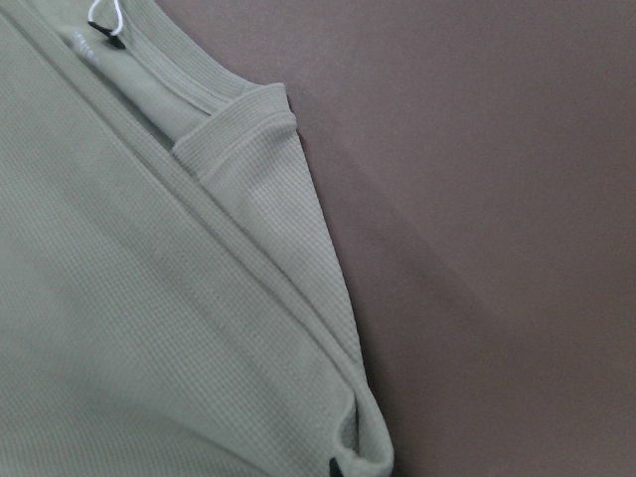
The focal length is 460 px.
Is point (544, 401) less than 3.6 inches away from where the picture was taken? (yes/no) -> no
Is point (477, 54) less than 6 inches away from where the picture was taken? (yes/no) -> no
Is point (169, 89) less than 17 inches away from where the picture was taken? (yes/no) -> yes
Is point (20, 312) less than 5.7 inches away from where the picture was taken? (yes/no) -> no
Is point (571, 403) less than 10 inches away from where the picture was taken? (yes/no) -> yes
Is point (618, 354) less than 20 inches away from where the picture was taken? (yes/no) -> yes
